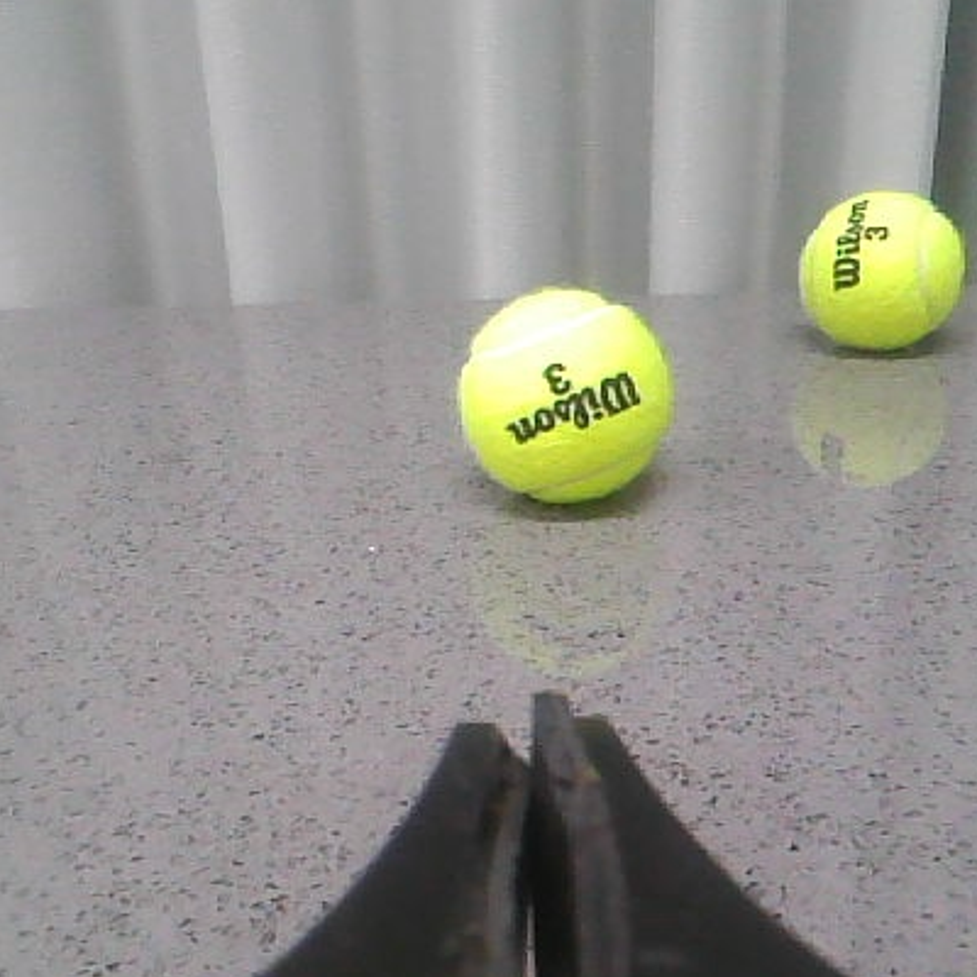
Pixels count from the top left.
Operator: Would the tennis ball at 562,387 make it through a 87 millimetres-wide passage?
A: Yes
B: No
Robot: A
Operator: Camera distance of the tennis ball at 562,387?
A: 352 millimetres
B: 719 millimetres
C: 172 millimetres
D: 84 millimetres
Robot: A
